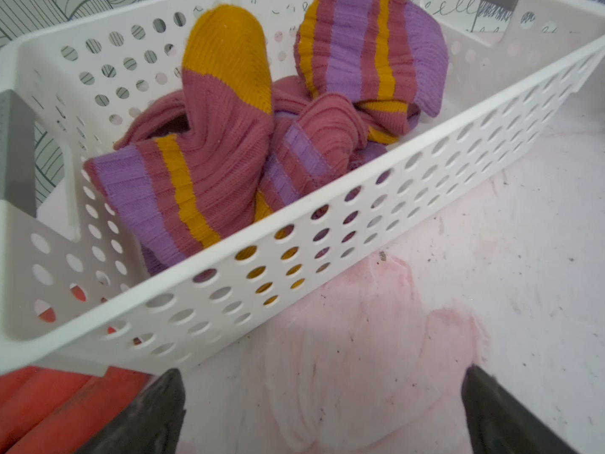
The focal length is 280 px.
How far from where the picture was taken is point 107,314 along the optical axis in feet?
0.26

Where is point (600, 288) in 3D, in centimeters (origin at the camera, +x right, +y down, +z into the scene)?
(16.2, 3.1, 14.2)

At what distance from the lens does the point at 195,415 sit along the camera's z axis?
138mm

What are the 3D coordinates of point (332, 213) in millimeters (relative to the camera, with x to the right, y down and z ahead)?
(12, -5, 108)

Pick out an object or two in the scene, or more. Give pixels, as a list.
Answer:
- white basket [362,187]

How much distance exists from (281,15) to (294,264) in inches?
8.66

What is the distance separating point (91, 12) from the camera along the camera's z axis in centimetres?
30.9

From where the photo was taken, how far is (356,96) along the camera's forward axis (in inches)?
6.99

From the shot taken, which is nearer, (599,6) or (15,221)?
(15,221)

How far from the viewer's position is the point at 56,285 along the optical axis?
0.11 metres

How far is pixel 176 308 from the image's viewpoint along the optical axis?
100 millimetres

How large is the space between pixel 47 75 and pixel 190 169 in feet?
0.42

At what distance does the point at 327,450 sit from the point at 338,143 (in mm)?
126

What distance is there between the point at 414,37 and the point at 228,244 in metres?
0.19

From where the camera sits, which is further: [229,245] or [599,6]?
[599,6]

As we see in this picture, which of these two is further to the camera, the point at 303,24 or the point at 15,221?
the point at 303,24

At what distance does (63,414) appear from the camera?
0.420 ft

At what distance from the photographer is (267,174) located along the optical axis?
149mm
